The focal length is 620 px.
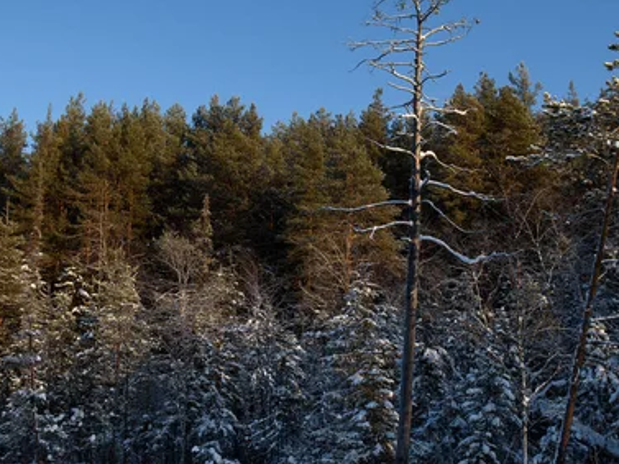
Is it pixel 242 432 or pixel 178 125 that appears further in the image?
pixel 178 125

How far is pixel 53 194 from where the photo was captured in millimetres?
40304

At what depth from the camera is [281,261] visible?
110 feet

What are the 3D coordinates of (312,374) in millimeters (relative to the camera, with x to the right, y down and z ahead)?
(128, 5273, 22564)

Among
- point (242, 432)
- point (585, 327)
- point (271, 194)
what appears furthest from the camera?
point (271, 194)

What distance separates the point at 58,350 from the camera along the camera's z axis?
102 ft

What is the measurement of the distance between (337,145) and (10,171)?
87.1 feet

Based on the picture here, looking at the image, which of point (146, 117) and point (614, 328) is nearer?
point (614, 328)

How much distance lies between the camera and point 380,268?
27.2 metres

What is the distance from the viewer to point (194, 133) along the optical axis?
4302cm

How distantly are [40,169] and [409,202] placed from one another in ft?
105

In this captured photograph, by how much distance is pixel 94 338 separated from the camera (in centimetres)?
3141

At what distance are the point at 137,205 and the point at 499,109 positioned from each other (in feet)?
71.5

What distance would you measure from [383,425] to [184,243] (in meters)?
17.1

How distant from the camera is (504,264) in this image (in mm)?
18340

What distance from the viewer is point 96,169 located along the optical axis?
38.3 meters

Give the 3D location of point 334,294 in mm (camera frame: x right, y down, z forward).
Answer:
(1029, 2587, 25414)

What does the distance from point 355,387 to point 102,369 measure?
1956 centimetres

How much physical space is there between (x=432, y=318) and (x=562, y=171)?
28.4 ft

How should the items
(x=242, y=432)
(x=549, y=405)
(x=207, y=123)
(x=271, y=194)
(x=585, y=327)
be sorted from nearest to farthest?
(x=585, y=327)
(x=549, y=405)
(x=242, y=432)
(x=271, y=194)
(x=207, y=123)

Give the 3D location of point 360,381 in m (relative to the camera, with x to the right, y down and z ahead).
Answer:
(1.21, 3.54, 14.42)

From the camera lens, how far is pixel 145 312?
30.6 m

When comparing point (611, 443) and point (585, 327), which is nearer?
point (585, 327)
